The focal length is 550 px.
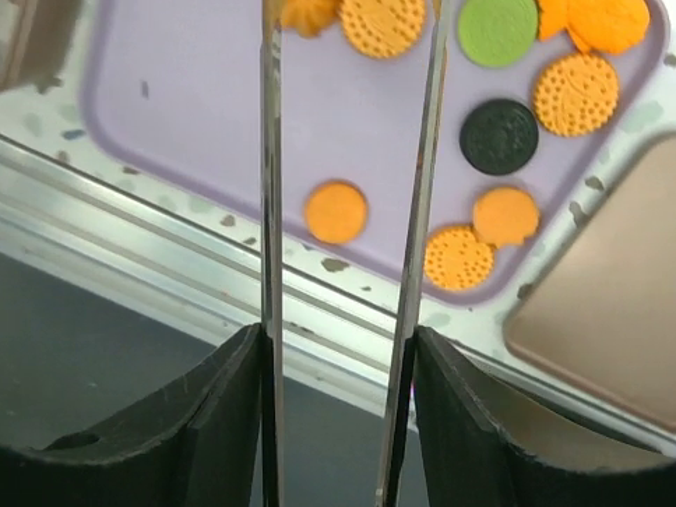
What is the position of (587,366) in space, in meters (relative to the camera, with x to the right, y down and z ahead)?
(0.189, 0.086, 0.409)

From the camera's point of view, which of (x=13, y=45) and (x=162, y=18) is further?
(x=162, y=18)

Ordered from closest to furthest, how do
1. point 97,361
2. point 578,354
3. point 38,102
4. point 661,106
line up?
1. point 661,106
2. point 38,102
3. point 578,354
4. point 97,361

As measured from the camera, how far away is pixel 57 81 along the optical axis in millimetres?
357

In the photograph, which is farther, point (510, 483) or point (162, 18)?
point (162, 18)

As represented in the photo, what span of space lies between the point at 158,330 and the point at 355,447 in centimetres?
19.1

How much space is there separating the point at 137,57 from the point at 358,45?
0.138m

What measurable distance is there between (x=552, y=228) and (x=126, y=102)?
0.954 feet

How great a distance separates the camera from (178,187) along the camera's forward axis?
0.362 meters

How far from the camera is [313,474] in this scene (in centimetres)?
48.1

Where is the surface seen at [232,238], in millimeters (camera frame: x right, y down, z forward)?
(-75, -11, 394)

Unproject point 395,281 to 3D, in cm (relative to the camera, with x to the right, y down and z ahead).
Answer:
(4.1, 2.0, 38.7)

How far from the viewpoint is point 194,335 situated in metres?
0.430

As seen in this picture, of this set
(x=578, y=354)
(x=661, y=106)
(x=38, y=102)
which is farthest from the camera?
(x=578, y=354)

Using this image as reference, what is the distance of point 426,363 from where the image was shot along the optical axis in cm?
12.3

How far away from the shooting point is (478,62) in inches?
12.53

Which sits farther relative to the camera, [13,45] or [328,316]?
[328,316]

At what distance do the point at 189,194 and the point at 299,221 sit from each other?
79 millimetres

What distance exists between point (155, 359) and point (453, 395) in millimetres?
390

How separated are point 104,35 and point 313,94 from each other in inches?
5.21

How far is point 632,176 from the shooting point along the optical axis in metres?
0.342

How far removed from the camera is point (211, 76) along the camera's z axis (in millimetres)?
343

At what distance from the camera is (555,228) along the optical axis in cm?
36.6
